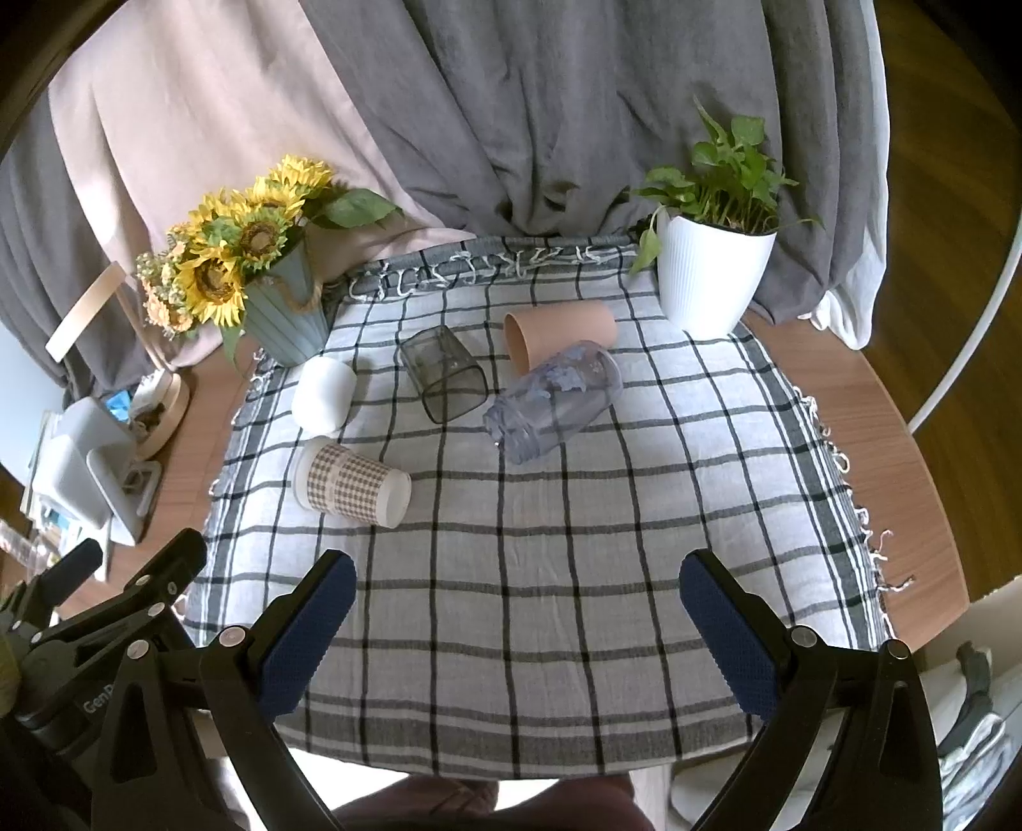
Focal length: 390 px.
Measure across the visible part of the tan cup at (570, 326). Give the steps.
Physical size ≈ 12.2 cm
Edge pixels: (507, 346), (613, 313)
Size in pixels = √((613 - 507)² + (346 - 313)²) = 111 px
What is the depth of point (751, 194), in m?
0.27
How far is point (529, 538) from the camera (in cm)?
32.1
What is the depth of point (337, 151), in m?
0.37
